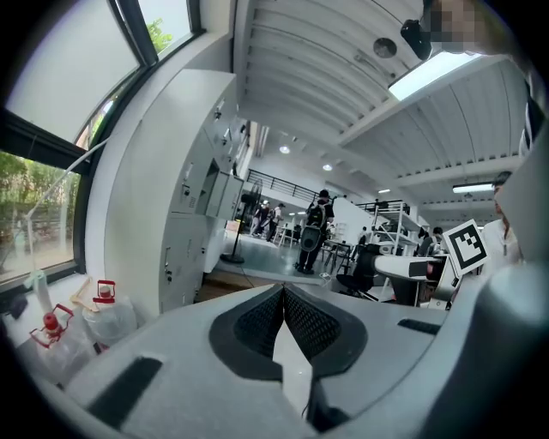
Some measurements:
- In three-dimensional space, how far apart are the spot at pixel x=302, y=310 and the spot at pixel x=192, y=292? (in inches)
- about 54.2 inches
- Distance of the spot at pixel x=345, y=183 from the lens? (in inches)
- about 207.7 inches
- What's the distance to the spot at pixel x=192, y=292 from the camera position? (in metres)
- about 0.992 metres
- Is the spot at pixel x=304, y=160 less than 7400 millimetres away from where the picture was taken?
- yes
